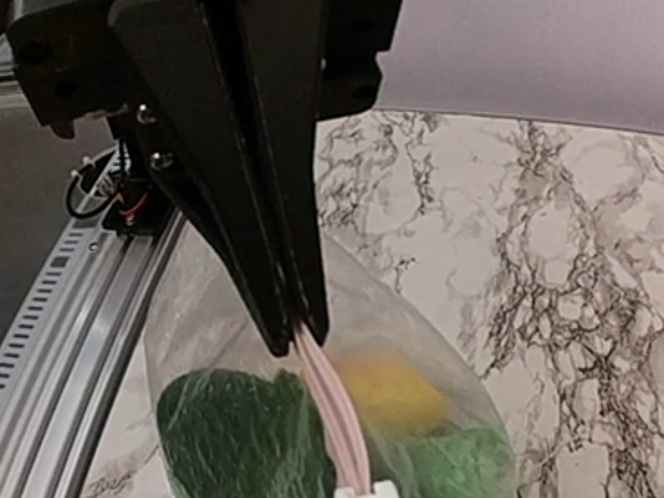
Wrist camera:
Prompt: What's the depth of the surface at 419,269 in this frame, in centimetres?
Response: The camera is 55.0 cm from the surface at 419,269.

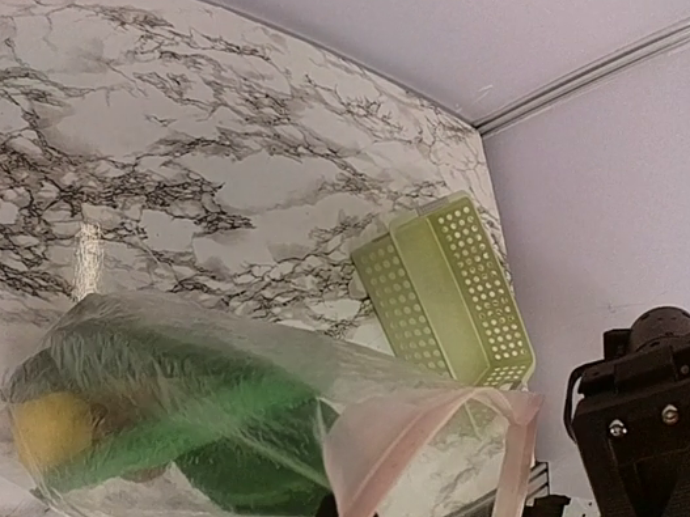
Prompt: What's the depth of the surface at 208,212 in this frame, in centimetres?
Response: The camera is 44.0 cm from the surface at 208,212.

